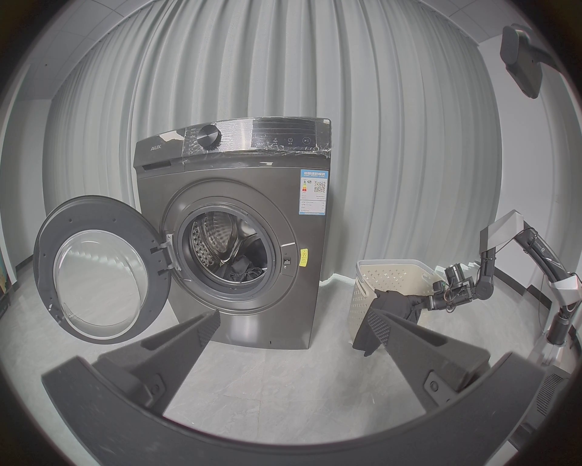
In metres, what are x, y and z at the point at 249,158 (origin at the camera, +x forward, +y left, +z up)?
(0.348, 0.099, 0.175)

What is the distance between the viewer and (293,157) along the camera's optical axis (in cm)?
34.8

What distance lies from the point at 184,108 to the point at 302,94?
742 millimetres

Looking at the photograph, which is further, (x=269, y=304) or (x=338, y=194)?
(x=338, y=194)

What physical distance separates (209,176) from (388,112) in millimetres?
1083

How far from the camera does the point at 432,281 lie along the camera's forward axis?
554 millimetres

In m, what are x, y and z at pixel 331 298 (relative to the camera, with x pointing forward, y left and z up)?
(0.931, -0.258, -0.417)

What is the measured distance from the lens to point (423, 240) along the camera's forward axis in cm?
100.7

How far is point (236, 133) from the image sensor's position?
32.9 cm

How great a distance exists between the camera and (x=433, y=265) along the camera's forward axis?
108.8 cm

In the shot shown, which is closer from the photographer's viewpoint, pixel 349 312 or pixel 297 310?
pixel 297 310

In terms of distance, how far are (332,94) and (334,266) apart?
1.119m

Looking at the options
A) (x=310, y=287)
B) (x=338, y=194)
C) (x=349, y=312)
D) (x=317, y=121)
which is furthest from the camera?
(x=338, y=194)

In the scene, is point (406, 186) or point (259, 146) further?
point (406, 186)

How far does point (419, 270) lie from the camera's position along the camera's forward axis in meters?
0.648

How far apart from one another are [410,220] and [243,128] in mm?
1150

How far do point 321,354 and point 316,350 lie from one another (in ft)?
0.095

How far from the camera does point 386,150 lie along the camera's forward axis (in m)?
0.835

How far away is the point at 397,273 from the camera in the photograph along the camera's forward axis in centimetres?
69.5

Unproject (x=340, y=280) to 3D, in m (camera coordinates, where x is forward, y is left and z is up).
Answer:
(1.106, -0.369, -0.359)

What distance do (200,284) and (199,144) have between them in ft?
1.443

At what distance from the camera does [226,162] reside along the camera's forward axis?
351 mm

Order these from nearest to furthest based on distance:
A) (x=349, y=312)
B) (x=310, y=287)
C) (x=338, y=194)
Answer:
1. (x=310, y=287)
2. (x=349, y=312)
3. (x=338, y=194)
